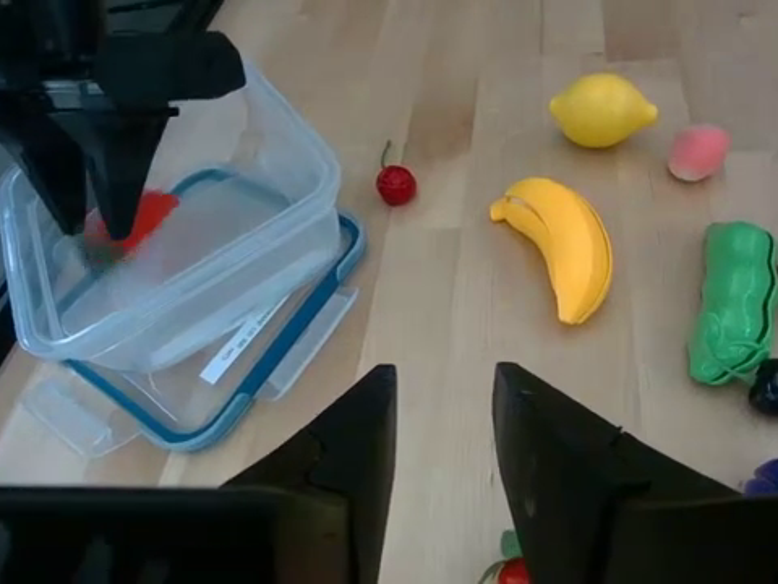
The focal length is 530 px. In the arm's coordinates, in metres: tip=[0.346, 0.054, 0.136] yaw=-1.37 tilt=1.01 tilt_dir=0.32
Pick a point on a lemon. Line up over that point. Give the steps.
Lemon: pixel (602, 111)
Spot straight below the gripper: (492, 543)
Error right in the image ≈ 0.093 m
Error up in the image ≈ 0.225 m
Image right, in the arm's axes = (cos(yaw), sin(yaw)) = (cos(-1.37), sin(-1.37)) = (0.199, -0.980)
Image up, in the arm's axes = (-sin(yaw), cos(yaw)) = (0.980, 0.199)
Move = error right × image right + error up × image up = 0.093 × (0.199, -0.980) + 0.225 × (0.980, 0.199) = (0.239, -0.046) m
Target = tip + move = (0.346, 0.054) + (0.239, -0.046) = (0.585, 0.008) m
Length of the move = √(0.239² + (-0.046)²) = 0.243 m
Lined up already (within 0.02 m)? 0.243 ≥ 0.02, so no
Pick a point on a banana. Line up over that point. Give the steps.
Banana: pixel (566, 244)
Spot straight below the gripper: (492, 543)
Error right in the image ≈ 0.054 m
Error up in the image ≈ 0.133 m
Image right, in the arm's axes = (cos(yaw), sin(yaw)) = (cos(-1.37), sin(-1.37)) = (0.199, -0.980)
Image up, in the arm's axes = (-sin(yaw), cos(yaw)) = (0.980, 0.199)
Move = error right × image right + error up × image up = 0.054 × (0.199, -0.980) + 0.133 × (0.980, 0.199) = (0.141, -0.026) m
Target = tip + move = (0.346, 0.054) + (0.141, -0.026) = (0.487, 0.028) m
Length of the move = √(0.141² + (-0.026)²) = 0.143 m
Lined up already (within 0.02 m)? 0.143 ≥ 0.02, so no
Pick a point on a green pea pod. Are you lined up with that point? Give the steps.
Green pea pod: pixel (733, 300)
Spot straight below the gripper: (492, 543)
Error right in the image ≈ 0.121 m
Error up in the image ≈ 0.091 m
Image right, in the arm's axes = (cos(yaw), sin(yaw)) = (cos(-1.37), sin(-1.37)) = (0.199, -0.980)
Image up, in the arm's axes = (-sin(yaw), cos(yaw)) = (0.980, 0.199)
Move = error right × image right + error up × image up = 0.121 × (0.199, -0.980) + 0.091 × (0.980, 0.199) = (0.113, -0.100) m
Target = tip + move = (0.346, 0.054) + (0.113, -0.100) = (0.459, -0.046) m
Length of the move = √(0.113² + (-0.100)²) = 0.151 m
Lined up (within 0.02 m)? 0.151 ≥ 0.02, so no
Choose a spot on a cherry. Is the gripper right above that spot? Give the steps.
Cherry: pixel (394, 184)
Spot straight below the gripper: (492, 543)
Error right in the image ≈ -0.037 m
Error up in the image ≈ 0.210 m
Image right, in the arm's axes = (cos(yaw), sin(yaw)) = (cos(-1.37), sin(-1.37)) = (0.199, -0.980)
Image up, in the arm's axes = (-sin(yaw), cos(yaw)) = (0.980, 0.199)
Move = error right × image right + error up × image up = -0.037 × (0.199, -0.980) + 0.210 × (0.980, 0.199) = (0.198, 0.078) m
Target = tip + move = (0.346, 0.054) + (0.198, 0.078) = (0.544, 0.132) m
Length of the move = √(0.198² + 0.078²) = 0.213 m
Lined up (within 0.02 m)? 0.213 ≥ 0.02, so no
